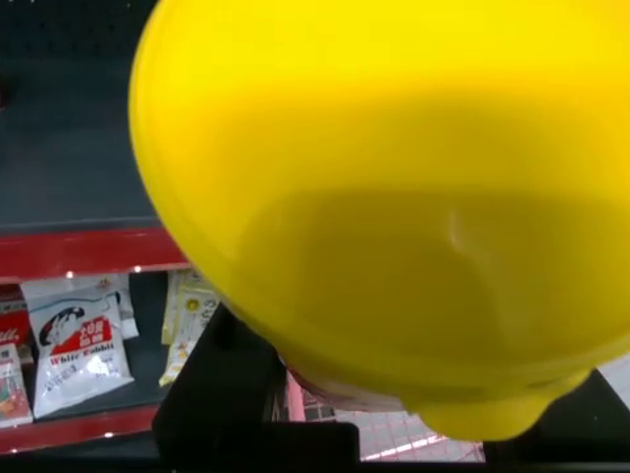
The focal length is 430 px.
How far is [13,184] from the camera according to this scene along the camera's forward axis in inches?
15.21

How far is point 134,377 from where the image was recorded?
2.289ft

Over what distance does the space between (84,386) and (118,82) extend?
454 mm

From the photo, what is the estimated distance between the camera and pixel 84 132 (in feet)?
1.48

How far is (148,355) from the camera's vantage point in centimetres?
72.0

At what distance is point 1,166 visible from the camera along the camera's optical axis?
40.0 cm

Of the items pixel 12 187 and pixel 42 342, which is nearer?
pixel 12 187

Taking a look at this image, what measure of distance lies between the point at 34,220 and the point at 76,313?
40.6 centimetres

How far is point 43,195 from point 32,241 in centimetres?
4.4

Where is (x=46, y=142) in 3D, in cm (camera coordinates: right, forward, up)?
(-26.2, 43.1, 9.2)

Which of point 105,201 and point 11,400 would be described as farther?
point 11,400

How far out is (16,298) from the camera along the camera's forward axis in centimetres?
74.4

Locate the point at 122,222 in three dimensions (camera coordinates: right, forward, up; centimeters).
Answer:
(-16.3, 37.2, 1.2)

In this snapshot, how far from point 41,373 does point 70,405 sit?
0.07 meters

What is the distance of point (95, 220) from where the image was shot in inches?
14.49

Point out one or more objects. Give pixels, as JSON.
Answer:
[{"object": "yellow-lidded can", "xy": [442, 197]}]

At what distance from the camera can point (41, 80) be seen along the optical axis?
508mm
